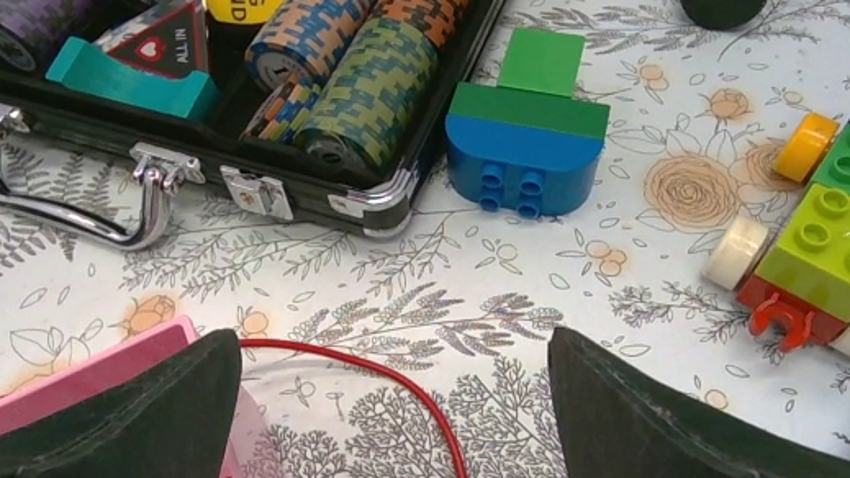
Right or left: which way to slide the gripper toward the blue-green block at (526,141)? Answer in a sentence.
With the gripper as reference, the blue-green block at (526,141) sits to the right.
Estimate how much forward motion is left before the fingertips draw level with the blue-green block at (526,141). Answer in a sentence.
To be level with the blue-green block at (526,141), the gripper must still advance 0.119m.
